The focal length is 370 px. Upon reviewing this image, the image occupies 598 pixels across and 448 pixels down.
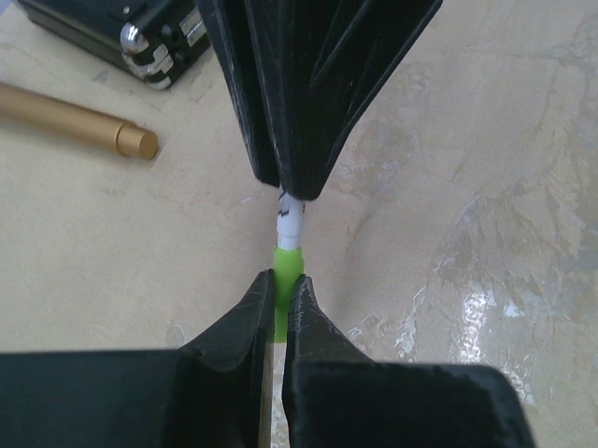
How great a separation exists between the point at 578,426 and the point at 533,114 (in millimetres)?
220

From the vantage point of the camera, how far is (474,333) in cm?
23.0

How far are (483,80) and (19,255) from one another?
40.9 centimetres

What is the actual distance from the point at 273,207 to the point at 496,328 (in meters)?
0.174

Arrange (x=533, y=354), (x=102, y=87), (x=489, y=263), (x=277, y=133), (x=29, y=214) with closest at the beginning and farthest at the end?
1. (x=277, y=133)
2. (x=533, y=354)
3. (x=489, y=263)
4. (x=29, y=214)
5. (x=102, y=87)

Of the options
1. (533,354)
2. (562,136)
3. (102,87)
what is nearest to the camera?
(533,354)

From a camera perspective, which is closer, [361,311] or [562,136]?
[361,311]

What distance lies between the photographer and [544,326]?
22.7 centimetres

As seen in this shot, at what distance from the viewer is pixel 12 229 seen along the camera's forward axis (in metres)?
0.301

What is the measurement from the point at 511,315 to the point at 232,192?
0.710 ft

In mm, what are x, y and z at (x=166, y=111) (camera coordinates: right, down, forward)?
(-126, -106, 331)

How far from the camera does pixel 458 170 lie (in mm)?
275

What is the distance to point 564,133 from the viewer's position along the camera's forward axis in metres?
0.277

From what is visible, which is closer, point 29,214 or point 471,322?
point 471,322

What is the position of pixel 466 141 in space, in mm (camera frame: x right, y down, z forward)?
(127, -67, 284)

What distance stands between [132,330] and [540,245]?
29.0 centimetres

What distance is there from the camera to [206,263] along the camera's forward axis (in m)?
0.269

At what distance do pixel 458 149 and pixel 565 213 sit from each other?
0.284ft

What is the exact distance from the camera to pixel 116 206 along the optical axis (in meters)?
0.298

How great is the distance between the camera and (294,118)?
108 mm

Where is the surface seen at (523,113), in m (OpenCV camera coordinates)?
(0.175, -0.091, 0.288)

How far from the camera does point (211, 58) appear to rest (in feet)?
1.148

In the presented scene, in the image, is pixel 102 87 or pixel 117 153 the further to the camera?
pixel 102 87
